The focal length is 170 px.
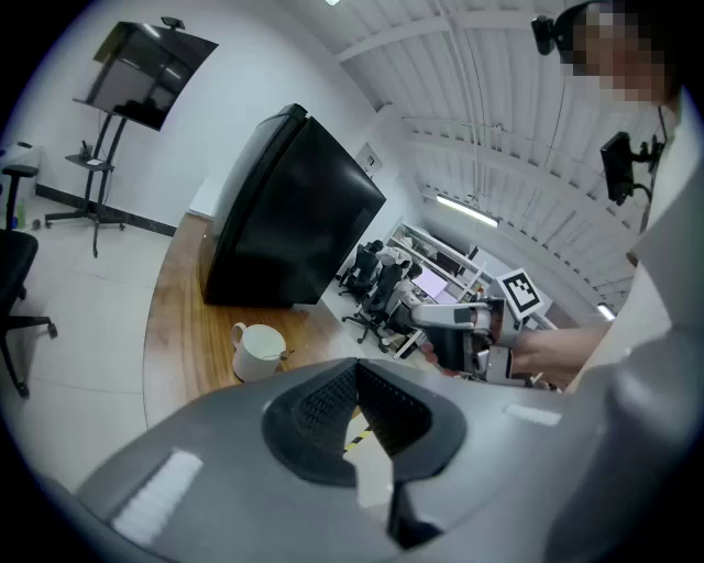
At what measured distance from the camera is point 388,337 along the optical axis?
205.4 centimetres

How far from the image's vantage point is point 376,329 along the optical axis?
2209 mm

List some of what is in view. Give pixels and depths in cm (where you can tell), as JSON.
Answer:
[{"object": "cup", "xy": [260, 350], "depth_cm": 24.7}, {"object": "thin spoon handle", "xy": [285, 354]}]

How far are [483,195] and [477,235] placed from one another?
1.218m

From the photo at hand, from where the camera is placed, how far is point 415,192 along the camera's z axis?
10.431 ft

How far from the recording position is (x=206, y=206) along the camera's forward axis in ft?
2.874

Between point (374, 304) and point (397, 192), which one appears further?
point (397, 192)

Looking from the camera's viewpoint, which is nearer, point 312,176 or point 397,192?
point 312,176

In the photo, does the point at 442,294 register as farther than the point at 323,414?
Yes

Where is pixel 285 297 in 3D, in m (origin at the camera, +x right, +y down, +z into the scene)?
(-0.217, 0.061, 0.500)

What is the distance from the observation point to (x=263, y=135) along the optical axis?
26.0 centimetres

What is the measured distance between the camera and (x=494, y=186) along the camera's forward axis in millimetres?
1834

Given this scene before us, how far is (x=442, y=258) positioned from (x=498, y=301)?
15.871ft

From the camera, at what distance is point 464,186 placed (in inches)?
93.90

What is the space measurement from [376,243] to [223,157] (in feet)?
7.444

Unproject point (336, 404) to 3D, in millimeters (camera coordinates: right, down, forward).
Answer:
(-10, 72, 81)

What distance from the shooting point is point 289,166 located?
0.285m

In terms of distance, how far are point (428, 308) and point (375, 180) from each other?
2.606 metres
